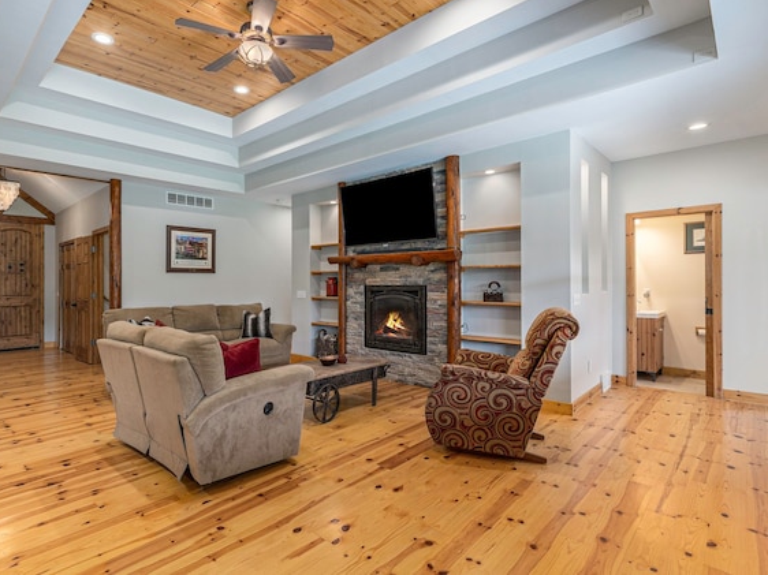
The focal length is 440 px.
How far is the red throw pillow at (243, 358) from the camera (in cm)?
294.5
